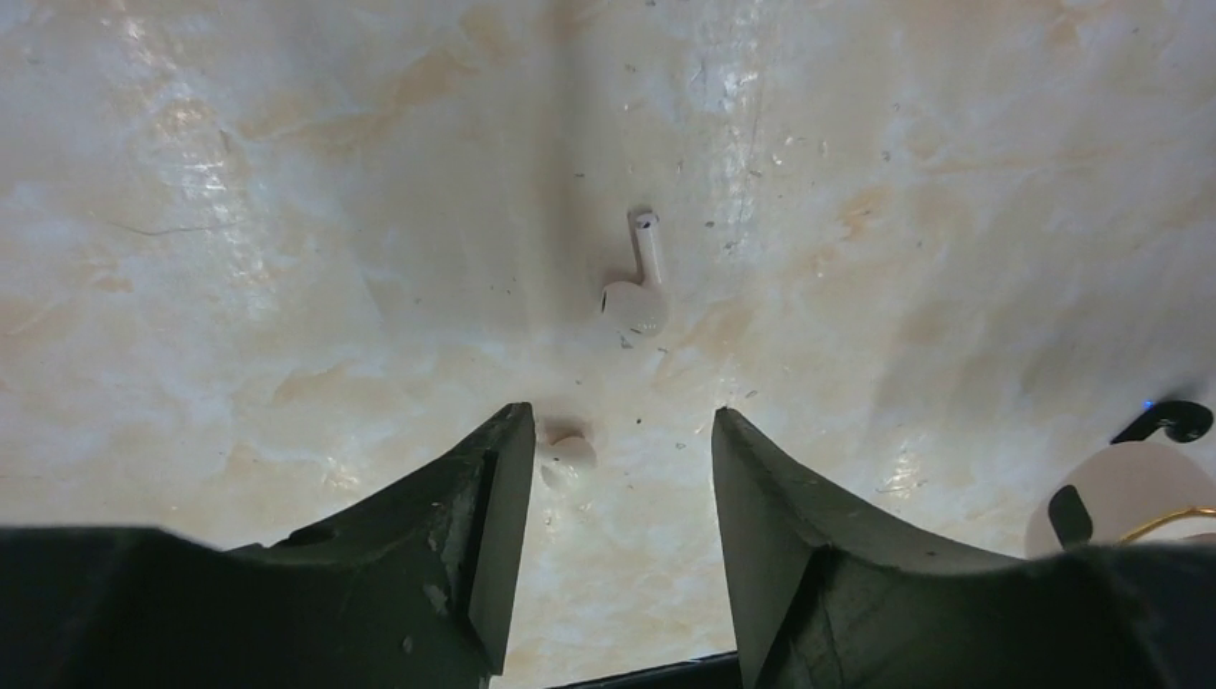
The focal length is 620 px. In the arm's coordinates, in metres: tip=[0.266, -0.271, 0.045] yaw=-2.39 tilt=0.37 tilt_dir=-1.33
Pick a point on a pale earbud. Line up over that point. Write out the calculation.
Pale earbud: pixel (631, 302)
Where the gripper would land: (596, 354)
Offset right in the image ≈ 0.010 m
Offset up in the image ≈ 0.015 m
Image right, in the arm's axes = (cos(yaw), sin(yaw)) = (cos(-2.39), sin(-2.39)) = (-0.731, -0.683)
Image up, in the arm's axes = (-sin(yaw), cos(yaw)) = (0.683, -0.731)
Move = offset right × image right + offset up × image up = 0.010 × (-0.731, -0.683) + 0.015 × (0.683, -0.731) = (0.003, -0.018) m
New position = tip + move = (0.266, -0.271) + (0.003, -0.018) = (0.269, -0.289) m
Length of the move = √(0.003² + (-0.018)²) = 0.018 m
Lined up before moving (within 0.02 m)? 0.018 < 0.02, so yes
